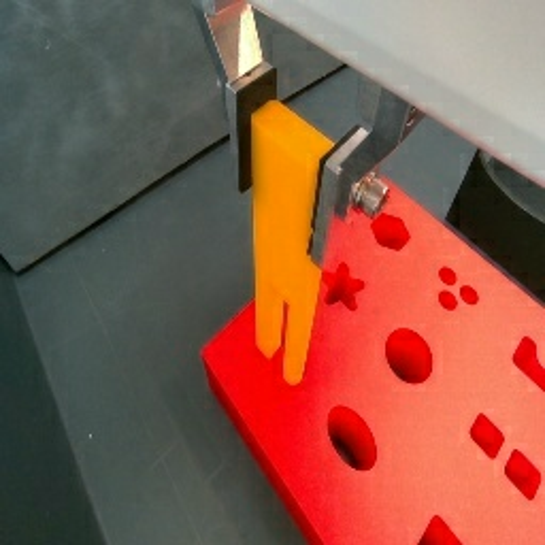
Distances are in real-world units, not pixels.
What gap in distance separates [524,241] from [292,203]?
30.3 cm

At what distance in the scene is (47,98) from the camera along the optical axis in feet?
1.108

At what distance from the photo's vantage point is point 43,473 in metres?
0.221

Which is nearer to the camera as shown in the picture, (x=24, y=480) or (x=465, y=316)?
(x=24, y=480)

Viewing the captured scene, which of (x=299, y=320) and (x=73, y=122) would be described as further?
(x=73, y=122)

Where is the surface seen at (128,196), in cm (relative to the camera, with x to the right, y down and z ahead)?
(-15.8, -6.7, 38.2)

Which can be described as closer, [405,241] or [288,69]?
[405,241]

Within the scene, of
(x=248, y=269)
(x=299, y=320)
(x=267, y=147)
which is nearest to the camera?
(x=267, y=147)

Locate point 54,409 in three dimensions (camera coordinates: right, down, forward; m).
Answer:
(-0.176, 0.084, 0.274)

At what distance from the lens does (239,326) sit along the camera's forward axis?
262 mm

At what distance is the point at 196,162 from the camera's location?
420 millimetres

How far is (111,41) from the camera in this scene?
1.190 ft

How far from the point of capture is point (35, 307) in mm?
324

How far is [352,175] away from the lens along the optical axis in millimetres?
108

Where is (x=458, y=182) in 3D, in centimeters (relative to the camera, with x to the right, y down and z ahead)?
(23.8, -8.6, 40.9)

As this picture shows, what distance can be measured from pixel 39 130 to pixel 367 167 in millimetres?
359

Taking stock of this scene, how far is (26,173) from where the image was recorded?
333 mm

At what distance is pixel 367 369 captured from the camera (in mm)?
245

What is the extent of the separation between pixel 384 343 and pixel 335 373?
44 mm

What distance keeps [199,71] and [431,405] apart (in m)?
0.371

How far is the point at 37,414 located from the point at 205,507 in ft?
0.455

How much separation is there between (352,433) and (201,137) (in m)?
0.313

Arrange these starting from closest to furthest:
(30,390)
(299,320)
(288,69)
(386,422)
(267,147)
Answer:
(267,147)
(299,320)
(386,422)
(30,390)
(288,69)
